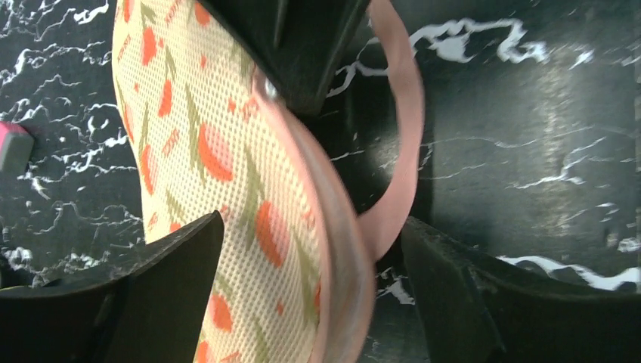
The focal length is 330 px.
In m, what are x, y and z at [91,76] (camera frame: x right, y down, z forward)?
(-0.212, -0.104, 0.308)

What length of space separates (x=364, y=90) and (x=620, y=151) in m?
0.128

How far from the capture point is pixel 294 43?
11.5 cm

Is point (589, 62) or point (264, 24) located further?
point (589, 62)

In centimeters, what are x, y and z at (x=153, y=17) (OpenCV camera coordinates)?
(-9.7, -10.1, 19.5)

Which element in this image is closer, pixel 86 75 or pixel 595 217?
pixel 595 217

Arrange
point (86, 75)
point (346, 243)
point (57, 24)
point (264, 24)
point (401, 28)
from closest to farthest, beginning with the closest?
point (264, 24) < point (346, 243) < point (401, 28) < point (86, 75) < point (57, 24)

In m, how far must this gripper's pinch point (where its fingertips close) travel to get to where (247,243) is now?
0.031

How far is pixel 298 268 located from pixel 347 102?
11.2 centimetres

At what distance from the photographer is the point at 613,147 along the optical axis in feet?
0.490

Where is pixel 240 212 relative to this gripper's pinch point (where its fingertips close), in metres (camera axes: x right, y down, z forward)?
(-0.032, -0.006, 0.003)

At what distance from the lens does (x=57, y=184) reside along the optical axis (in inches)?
12.94

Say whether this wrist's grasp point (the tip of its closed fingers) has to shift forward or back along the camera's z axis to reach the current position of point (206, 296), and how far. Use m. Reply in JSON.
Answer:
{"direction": "back", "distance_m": 0.018}

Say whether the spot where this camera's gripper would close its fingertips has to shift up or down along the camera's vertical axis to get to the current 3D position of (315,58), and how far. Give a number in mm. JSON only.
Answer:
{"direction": "up", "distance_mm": 65}

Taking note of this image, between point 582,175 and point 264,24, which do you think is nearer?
point 264,24

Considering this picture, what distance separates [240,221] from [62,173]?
0.919ft

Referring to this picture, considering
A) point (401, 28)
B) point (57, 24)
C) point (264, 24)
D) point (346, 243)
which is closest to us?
point (264, 24)

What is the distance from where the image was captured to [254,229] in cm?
15.0

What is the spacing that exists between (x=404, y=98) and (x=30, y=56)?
0.407 m

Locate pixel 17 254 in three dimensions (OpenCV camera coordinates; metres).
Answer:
(-0.329, 0.077, 0.358)

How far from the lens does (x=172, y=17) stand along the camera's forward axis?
0.588ft

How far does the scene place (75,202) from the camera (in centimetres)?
31.5

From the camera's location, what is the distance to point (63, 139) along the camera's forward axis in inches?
12.78

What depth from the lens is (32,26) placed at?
35.1 centimetres

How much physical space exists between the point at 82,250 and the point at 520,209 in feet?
1.188

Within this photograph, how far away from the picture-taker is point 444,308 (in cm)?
10.1

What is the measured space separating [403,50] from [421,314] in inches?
5.64
